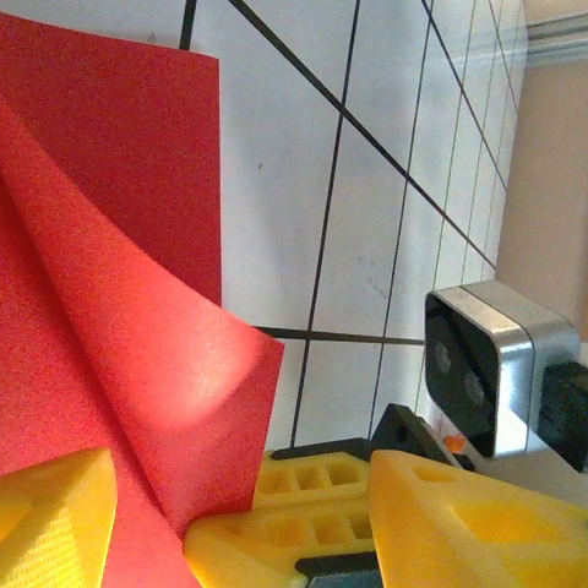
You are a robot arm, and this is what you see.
the red sheet at (18, 337) ahead of fingertips along the approach axis:
1.9 centimeters.
the red sheet at (18, 337) up/down from approach axis (gripper frame):
1.9 centimeters up.
the red sheet at (18, 337) left/right from fingers:
4.7 centimeters left.
